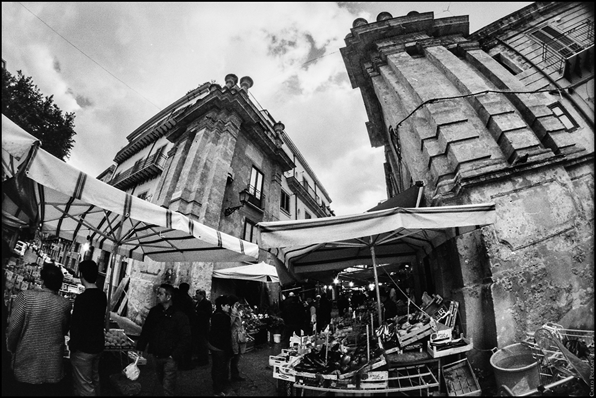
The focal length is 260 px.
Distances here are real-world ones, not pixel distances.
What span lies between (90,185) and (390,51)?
10.5 meters

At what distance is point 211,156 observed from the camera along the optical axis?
11938mm

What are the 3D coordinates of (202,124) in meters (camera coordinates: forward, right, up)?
(12.70, -4.74, 3.72)

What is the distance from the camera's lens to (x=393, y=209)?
12.5 ft

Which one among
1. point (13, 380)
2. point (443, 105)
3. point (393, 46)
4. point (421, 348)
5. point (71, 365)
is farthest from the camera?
point (393, 46)

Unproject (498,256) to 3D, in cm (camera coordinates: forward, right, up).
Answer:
(480, 377, -108)

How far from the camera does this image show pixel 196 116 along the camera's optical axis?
13609 mm

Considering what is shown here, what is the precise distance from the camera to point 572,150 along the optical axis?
5.77 metres

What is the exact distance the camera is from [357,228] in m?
3.84

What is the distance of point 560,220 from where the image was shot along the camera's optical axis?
4.98 metres

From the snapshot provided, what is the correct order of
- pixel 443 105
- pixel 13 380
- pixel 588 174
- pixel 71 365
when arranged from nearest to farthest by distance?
pixel 13 380 → pixel 71 365 → pixel 588 174 → pixel 443 105

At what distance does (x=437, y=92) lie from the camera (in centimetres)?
778

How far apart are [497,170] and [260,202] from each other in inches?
425

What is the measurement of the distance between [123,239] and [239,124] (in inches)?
390

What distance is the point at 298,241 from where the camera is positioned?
3.89 meters

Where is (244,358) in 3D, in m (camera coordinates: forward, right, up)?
(7.31, -1.54, -4.56)

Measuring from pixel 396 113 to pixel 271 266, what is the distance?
7075mm

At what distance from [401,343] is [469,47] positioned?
10417 millimetres

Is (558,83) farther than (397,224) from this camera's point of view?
Yes

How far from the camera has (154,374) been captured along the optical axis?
16.9ft

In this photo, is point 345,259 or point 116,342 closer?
point 116,342

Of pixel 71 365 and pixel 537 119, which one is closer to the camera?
pixel 71 365

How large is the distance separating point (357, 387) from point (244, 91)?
1494 cm
